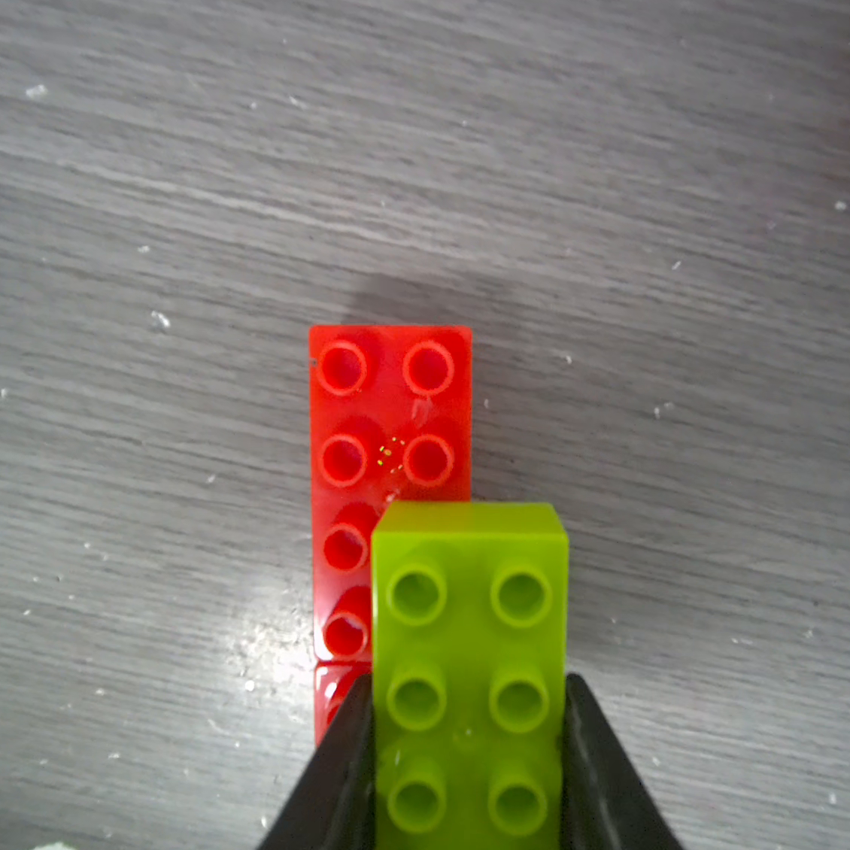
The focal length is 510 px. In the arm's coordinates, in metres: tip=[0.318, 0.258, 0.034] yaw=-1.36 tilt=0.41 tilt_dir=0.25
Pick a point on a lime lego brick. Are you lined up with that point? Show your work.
Lime lego brick: pixel (469, 643)
Going straight down, the gripper lands at: (477, 698)
Gap right in the image ≈ -0.001 m
Gap up in the image ≈ 0.018 m
Image right, in the arm's axes = (cos(yaw), sin(yaw)) = (cos(-1.36), sin(-1.36)) = (0.209, -0.978)
Image up, in the arm's axes = (-sin(yaw), cos(yaw)) = (0.978, 0.209)
Move = gap right * image right + gap up * image up = -0.001 * (0.209, -0.978) + 0.018 * (0.978, 0.209) = (0.017, 0.005) m
Target = tip + move = (0.318, 0.258) + (0.017, 0.005) = (0.335, 0.263) m
Distance to move = sqrt(0.017^2 + 0.005^2) = 0.018 m
Lined up (within 0.02 m)? 0.018 < 0.02, so yes
